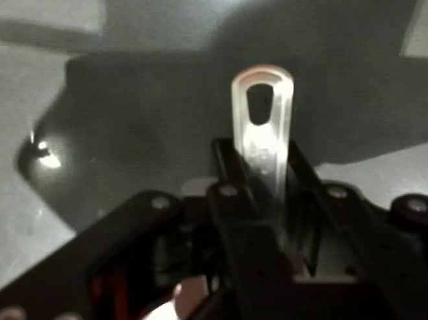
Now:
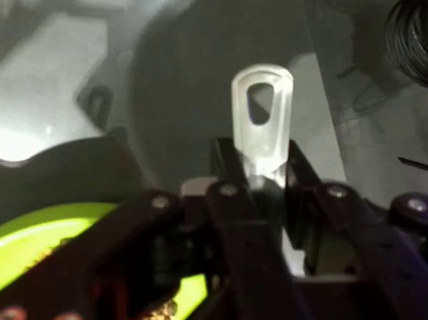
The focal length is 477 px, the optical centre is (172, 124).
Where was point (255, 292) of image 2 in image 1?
on the gripper
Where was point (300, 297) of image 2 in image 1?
on the gripper
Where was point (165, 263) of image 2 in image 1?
on the gripper
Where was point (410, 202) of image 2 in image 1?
on the gripper
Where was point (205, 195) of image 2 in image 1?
on the gripper
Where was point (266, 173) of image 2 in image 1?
moved
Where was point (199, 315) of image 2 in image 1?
on the gripper
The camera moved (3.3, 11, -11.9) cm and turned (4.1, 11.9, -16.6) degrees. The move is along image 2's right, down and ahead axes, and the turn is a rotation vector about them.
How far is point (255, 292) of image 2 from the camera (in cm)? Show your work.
In image 1: it moves with the camera, so can't triangulate
Estimated depth ≈ 8.2 cm
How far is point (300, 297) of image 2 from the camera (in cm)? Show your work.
In image 1: it moves with the camera, so can't triangulate
Estimated depth ≈ 8.0 cm
